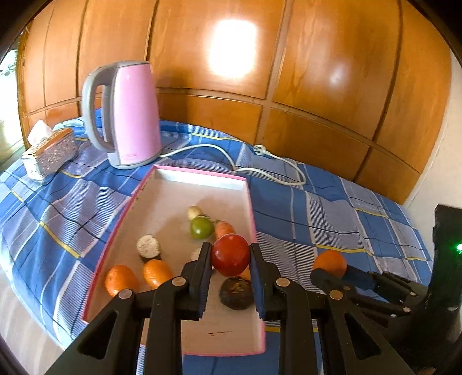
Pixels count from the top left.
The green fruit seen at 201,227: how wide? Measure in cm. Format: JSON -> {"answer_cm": 3}
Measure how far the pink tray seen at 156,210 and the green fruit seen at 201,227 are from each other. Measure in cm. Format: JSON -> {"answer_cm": 9}
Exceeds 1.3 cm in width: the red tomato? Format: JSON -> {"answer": true}
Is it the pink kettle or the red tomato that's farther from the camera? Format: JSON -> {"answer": "pink kettle"}
